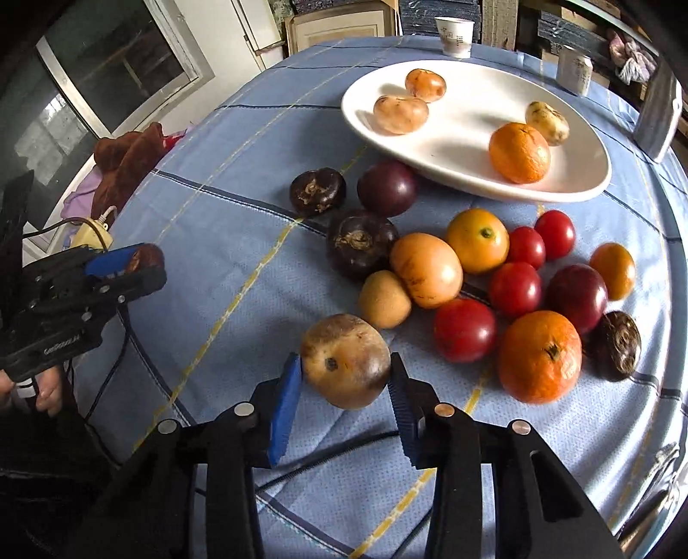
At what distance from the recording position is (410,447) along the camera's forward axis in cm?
7.1

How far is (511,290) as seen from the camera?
0.112 metres

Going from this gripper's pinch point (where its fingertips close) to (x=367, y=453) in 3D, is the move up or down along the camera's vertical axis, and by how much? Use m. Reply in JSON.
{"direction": "down", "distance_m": 0.044}

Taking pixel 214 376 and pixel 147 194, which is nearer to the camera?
pixel 214 376

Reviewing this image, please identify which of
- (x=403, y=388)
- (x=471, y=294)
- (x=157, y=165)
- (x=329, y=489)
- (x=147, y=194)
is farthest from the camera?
(x=157, y=165)

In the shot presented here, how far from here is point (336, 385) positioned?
108 mm

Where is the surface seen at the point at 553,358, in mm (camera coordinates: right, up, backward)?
(86, -27, -82)

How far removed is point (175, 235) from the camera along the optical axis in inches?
8.80

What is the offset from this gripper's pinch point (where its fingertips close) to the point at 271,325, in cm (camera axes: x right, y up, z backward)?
(-4.7, 1.7, -2.9)

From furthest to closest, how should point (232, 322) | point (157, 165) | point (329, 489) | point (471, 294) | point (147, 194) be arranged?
point (157, 165) → point (147, 194) → point (232, 322) → point (471, 294) → point (329, 489)

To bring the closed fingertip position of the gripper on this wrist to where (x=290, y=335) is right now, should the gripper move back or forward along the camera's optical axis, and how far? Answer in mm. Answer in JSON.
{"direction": "forward", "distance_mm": 23}

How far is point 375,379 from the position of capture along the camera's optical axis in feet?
0.345

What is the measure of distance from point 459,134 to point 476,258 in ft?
0.468

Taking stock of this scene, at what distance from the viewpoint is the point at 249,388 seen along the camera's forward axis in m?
0.144

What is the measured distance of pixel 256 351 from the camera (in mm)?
153

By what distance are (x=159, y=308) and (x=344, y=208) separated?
6.95 inches

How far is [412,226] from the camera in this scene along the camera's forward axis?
166 millimetres

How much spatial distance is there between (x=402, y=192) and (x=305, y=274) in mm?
79

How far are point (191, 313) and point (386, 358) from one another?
0.151 meters

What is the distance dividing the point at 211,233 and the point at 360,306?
15.8cm

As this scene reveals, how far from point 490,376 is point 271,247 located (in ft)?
0.537

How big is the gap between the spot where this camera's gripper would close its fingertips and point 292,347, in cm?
3.8

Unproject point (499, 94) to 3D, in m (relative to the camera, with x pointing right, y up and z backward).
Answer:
(0.181, 0.233, -0.205)

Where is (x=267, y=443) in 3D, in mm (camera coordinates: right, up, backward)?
(-23, -43, -65)

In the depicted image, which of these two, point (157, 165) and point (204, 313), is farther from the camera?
point (157, 165)

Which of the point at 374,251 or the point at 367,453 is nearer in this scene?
the point at 367,453

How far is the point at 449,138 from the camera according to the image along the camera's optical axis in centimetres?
18.6
